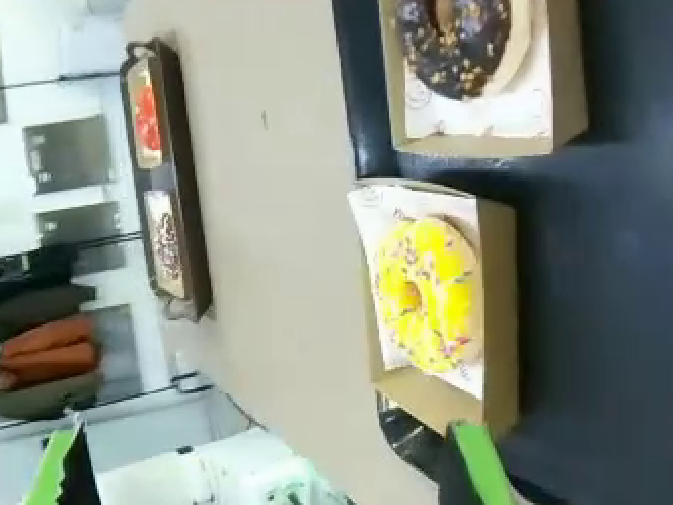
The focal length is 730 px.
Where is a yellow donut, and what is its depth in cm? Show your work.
Pixel: (422, 256)
Opposite edges: (423, 370), (426, 217)
Size in pixels = sqrt((426 - 423)**2 + (370 - 217)**2) = 153 px
Real size ~ 9.1 cm
Depth = focal length * real size / size in pixels = 730 * 9.1 / 153 = 43.4 cm
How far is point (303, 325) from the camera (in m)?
0.70
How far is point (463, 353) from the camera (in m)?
0.39
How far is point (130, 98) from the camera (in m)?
1.07
